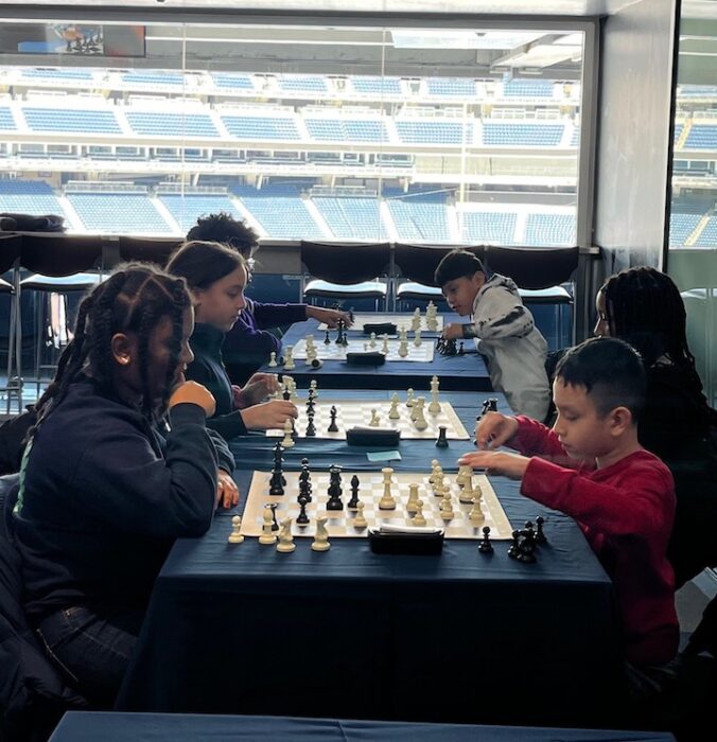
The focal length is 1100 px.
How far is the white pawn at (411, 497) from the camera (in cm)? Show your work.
Edges: (415, 484), (410, 514)
Physical size: about 6.0 cm
Size in pixels = sqrt((415 - 410)^2 + (514 - 484)^2) = 30 px
Distance = focal length * physical size / size in pixels = 1100 * 6.0 / 30 = 220.0 cm
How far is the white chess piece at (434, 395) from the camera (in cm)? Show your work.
Edges: (434, 375), (434, 415)
Physical size: about 12.2 cm
Size in pixels = 415 - 375 = 40 px
Distance = focal length * physical size / size in pixels = 1100 * 12.2 / 40 = 335.5 cm
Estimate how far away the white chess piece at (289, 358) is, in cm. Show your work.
Edges: (289, 345), (289, 370)
Physical size: about 9.0 cm
Size in pixels = 370 - 345 = 25 px
Distance = focal length * physical size / size in pixels = 1100 * 9.0 / 25 = 396.0 cm
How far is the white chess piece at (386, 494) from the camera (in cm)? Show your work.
Edges: (387, 467), (387, 510)
Physical size: about 8.8 cm
Size in pixels = 510 - 467 = 43 px
Distance = focal length * physical size / size in pixels = 1100 * 8.8 / 43 = 225.1 cm
